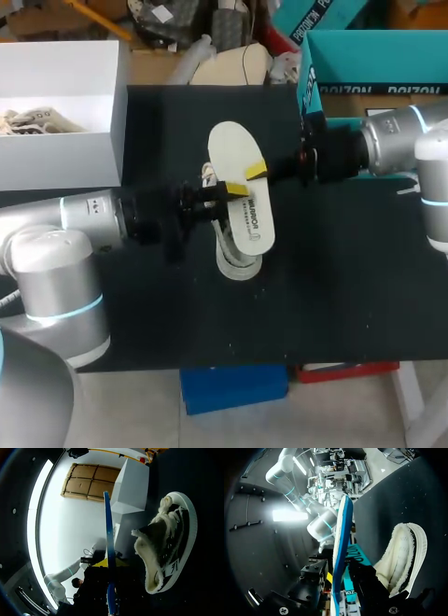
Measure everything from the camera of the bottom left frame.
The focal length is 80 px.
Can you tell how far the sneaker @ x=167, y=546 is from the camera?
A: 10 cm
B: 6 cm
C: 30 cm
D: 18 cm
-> A
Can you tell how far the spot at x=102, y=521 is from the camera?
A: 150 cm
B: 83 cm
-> A
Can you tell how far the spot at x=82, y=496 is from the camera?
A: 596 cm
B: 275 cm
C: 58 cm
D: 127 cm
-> D
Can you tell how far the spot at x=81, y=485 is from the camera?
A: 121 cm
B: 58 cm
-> A
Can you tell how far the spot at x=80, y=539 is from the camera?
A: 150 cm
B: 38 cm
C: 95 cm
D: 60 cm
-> A
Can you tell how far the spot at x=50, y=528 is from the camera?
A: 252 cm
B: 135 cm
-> B
